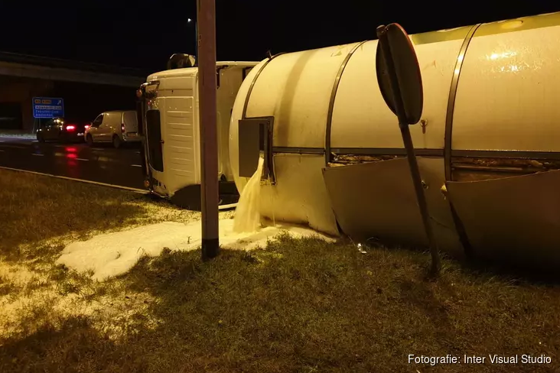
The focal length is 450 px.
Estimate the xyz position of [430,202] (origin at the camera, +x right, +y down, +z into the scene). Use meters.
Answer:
(1.44, 0.15, 4.37)

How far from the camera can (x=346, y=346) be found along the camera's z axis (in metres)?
3.19

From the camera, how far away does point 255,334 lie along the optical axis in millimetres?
3423

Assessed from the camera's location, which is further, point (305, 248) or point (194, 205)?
point (194, 205)

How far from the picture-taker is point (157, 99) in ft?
26.3

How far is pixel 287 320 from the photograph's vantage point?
11.7 ft

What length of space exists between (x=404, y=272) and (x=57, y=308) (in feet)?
10.4

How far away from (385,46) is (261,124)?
2.47m

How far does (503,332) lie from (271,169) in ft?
10.9

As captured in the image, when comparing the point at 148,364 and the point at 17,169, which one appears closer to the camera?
the point at 148,364

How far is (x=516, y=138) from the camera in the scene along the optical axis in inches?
149

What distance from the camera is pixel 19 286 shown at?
4715 mm

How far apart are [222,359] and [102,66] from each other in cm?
4447

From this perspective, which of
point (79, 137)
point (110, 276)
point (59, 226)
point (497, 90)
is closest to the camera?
point (497, 90)

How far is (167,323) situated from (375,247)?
236 centimetres

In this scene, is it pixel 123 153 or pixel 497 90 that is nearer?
pixel 497 90

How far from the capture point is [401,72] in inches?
140

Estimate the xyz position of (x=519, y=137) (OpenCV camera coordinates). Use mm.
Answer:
(1974, -407, 3767)

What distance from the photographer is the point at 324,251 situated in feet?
15.9

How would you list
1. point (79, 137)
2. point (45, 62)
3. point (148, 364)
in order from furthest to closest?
point (45, 62) → point (79, 137) → point (148, 364)

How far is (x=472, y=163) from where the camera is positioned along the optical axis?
401cm

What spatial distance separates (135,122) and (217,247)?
21325 mm

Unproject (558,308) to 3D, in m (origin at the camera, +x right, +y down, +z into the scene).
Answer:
(2.14, 0.94, 3.50)
